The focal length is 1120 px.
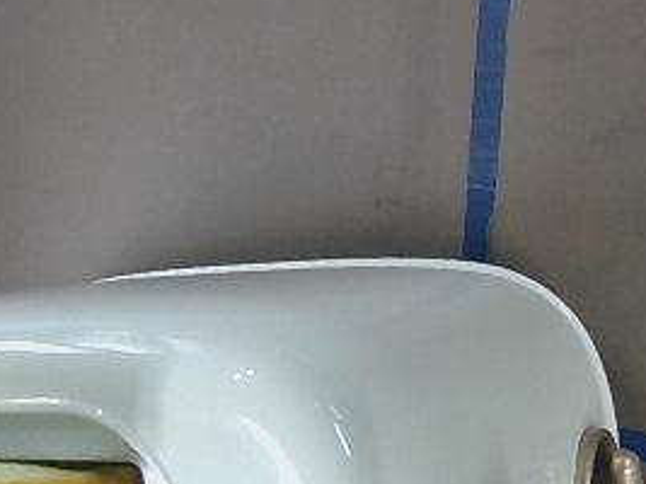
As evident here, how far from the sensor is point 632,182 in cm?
32.6

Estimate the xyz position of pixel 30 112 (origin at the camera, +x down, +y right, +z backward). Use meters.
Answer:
(-0.047, -0.108, -0.434)

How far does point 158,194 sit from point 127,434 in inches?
7.92

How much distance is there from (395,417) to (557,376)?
0.09 meters

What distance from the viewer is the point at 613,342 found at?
1.094 feet

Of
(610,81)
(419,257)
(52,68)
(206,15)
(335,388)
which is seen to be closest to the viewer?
(335,388)

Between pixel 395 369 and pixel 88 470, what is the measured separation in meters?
0.07

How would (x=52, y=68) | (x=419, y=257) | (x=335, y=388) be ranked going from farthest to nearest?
(x=52, y=68)
(x=419, y=257)
(x=335, y=388)

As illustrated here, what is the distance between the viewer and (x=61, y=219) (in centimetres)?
43.3

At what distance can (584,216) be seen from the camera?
1.096 feet

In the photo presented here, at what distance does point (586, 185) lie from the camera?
332 mm

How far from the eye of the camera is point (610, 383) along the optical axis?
0.34 m

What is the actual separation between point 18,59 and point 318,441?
0.914 ft

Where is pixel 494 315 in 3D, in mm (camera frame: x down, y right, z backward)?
(19, 44, -282)

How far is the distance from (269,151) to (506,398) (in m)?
0.16

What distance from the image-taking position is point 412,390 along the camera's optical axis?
0.729ft

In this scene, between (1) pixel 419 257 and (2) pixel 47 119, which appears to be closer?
(1) pixel 419 257

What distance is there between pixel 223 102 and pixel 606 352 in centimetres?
15.5

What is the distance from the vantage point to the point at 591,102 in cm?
32.9

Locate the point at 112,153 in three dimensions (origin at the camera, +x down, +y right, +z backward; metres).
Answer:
(-0.031, -0.075, -0.418)

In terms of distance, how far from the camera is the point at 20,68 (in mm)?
434

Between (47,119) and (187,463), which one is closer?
(187,463)
